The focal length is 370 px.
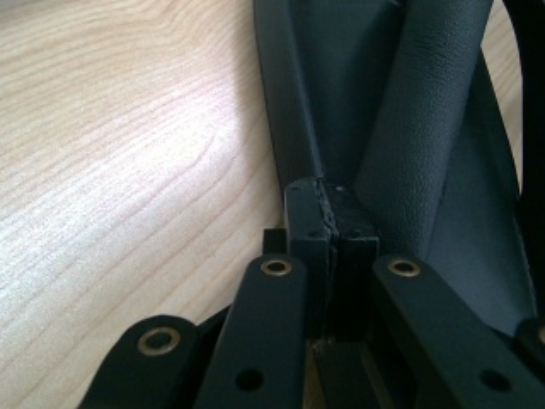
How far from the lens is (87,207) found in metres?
0.113

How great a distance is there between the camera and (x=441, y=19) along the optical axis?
4.11 inches

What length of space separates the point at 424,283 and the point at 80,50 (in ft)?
0.417

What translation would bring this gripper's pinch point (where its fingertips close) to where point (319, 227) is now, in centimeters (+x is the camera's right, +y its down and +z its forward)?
(-0.1, 0.3, -2.8)

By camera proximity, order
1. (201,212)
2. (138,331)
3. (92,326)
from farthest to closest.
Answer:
(201,212) → (92,326) → (138,331)

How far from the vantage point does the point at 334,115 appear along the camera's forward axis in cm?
15.0

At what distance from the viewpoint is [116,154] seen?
0.120 meters

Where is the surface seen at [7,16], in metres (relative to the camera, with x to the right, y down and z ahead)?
(-0.084, -0.060, 0.118)

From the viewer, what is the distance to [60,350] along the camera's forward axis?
0.101 meters

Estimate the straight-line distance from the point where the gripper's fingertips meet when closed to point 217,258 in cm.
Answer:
3.6

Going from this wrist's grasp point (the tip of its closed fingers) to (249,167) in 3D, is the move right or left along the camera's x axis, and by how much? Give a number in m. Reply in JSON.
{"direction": "left", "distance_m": 0.020}

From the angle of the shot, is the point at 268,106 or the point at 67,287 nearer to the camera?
the point at 67,287

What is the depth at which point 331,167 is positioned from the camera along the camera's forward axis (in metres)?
0.137

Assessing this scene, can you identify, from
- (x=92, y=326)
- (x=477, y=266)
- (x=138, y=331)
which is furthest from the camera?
(x=477, y=266)

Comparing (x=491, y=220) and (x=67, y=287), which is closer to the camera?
(x=67, y=287)

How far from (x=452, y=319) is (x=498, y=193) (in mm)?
137

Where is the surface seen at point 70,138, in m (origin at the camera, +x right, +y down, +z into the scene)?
(-0.063, -0.020, 0.116)

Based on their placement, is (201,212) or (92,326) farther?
(201,212)

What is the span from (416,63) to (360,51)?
70mm

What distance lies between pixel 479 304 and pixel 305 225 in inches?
4.23

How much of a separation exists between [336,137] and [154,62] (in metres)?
0.073

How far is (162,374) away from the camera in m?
0.053

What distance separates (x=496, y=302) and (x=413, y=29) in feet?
0.383

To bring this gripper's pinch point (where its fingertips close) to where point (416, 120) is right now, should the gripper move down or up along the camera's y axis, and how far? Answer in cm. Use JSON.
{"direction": "up", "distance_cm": 2.5}

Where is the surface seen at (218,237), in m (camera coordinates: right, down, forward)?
(-0.018, 0.011, 0.126)

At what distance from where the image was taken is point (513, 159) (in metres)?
0.180

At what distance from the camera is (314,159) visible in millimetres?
117
